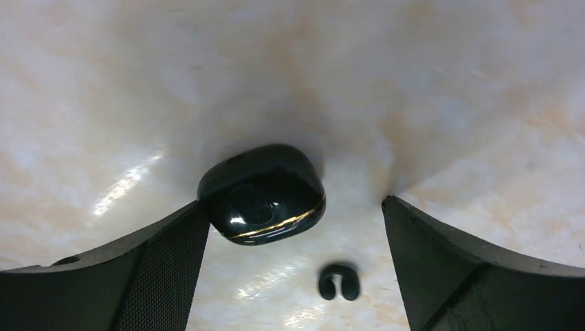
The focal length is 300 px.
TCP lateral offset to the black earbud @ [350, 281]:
right by 31 mm
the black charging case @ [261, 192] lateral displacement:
left by 15 mm
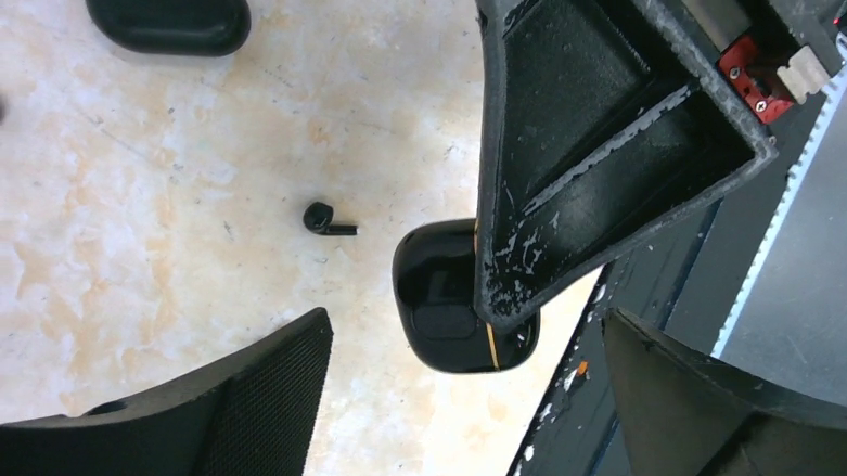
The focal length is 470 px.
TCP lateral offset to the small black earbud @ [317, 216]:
left by 84 mm
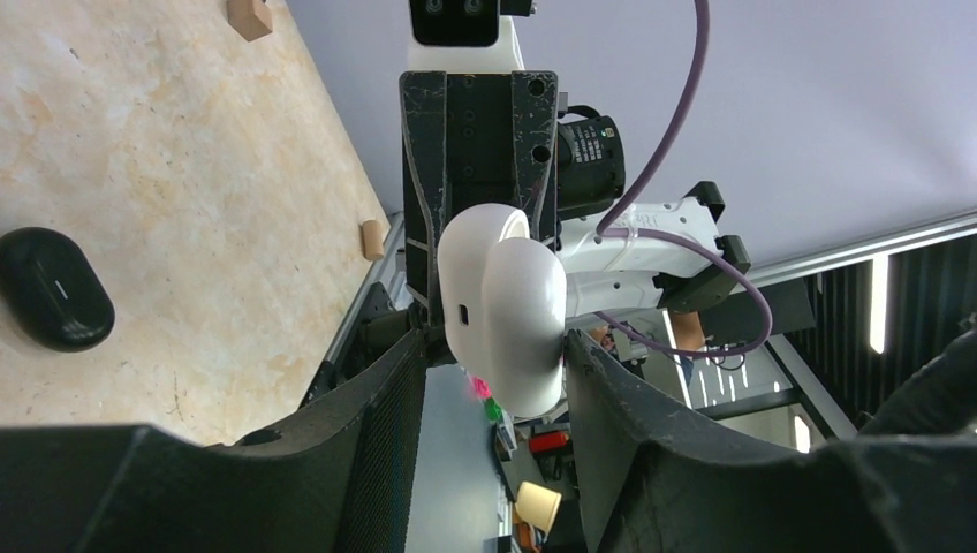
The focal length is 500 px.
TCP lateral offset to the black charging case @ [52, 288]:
left by 220 mm
